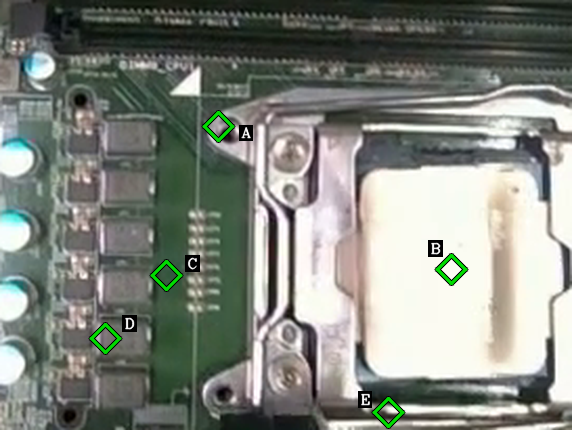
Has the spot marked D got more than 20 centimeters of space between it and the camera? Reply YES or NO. NO.
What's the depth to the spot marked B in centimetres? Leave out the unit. 18.0
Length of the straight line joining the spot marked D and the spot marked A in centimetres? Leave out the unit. 5.1
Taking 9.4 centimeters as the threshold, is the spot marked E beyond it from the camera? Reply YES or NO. YES.
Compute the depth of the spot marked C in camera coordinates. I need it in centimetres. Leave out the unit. 17.9
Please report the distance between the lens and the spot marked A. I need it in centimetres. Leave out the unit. 18.2
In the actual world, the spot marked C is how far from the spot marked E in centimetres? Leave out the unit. 5.4
